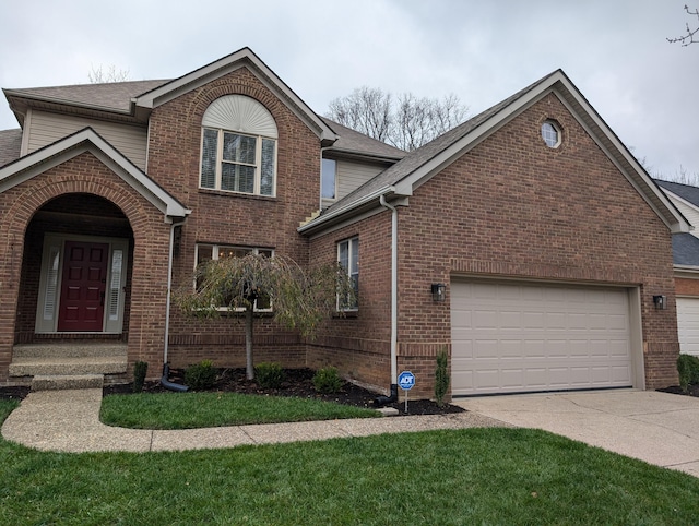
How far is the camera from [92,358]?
9820mm

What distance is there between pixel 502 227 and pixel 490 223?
280 millimetres

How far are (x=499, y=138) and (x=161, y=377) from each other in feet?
26.4

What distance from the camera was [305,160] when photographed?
12797 millimetres

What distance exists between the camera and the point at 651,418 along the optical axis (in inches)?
304

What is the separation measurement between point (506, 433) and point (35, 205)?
887cm

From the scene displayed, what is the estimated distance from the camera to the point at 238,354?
11.5 meters

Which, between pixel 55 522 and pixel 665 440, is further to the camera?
pixel 665 440

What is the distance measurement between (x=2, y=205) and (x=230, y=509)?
7.96m

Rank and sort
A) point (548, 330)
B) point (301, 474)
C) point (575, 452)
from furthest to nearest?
point (548, 330) → point (575, 452) → point (301, 474)

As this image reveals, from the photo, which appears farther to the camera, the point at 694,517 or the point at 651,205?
the point at 651,205

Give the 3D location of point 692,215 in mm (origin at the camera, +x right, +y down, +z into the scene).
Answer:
(13419, -1856, 19562)

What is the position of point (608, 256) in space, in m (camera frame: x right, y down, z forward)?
(5.48, -0.13, 10.57)

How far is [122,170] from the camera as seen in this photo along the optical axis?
9672 mm

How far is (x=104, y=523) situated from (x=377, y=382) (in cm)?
580

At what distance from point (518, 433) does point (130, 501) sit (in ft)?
14.9

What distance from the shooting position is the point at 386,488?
14.2 ft

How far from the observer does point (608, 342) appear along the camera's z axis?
10.7m

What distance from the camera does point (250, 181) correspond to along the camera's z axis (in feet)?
40.1

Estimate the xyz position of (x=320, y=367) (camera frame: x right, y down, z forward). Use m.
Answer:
(-0.65, 2.35, 11.27)

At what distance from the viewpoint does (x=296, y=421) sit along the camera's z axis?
682 centimetres

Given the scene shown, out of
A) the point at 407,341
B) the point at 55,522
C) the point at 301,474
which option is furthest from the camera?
the point at 407,341

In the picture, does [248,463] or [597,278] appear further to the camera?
[597,278]
